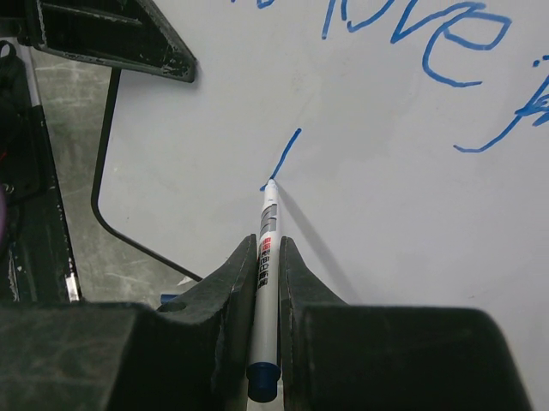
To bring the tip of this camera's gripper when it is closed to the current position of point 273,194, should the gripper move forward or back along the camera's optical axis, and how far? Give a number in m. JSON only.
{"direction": "forward", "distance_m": 0.043}

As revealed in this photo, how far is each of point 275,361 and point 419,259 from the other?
0.16 meters

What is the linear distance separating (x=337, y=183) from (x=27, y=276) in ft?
1.17

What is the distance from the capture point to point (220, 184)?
0.754 ft

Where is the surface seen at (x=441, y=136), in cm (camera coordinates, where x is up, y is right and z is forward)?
(3.6, 8.7, 18.3)

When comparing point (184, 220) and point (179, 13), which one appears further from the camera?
point (184, 220)

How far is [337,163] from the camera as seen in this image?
0.671 feet

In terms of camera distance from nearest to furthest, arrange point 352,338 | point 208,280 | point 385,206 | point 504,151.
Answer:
1. point 352,338
2. point 208,280
3. point 504,151
4. point 385,206

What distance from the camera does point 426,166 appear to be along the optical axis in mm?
193

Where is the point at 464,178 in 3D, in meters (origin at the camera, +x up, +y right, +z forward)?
(0.014, 0.104, 0.191)

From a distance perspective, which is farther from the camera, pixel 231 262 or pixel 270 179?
pixel 270 179

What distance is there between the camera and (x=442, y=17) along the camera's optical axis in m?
0.16

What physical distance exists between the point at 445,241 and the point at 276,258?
5.01 inches

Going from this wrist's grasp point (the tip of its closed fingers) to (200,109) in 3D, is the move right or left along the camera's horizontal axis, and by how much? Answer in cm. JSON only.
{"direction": "left", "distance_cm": 4.4}

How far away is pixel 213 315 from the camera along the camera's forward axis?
0.217ft

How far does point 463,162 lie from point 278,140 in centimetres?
10.6

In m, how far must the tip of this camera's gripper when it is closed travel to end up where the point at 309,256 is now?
0.10

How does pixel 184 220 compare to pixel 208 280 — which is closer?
pixel 208 280

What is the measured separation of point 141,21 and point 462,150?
18.8cm

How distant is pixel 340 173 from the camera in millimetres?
207

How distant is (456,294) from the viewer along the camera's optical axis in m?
0.23

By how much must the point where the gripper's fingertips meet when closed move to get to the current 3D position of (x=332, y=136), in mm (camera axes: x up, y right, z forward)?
(57, 35, 48)

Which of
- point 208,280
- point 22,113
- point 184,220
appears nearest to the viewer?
point 208,280

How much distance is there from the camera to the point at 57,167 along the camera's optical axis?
1.304ft

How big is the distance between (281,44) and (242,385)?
16.1cm

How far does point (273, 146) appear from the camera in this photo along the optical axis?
209 millimetres

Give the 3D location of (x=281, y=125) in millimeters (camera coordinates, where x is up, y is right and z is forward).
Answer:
(46, 1, 201)
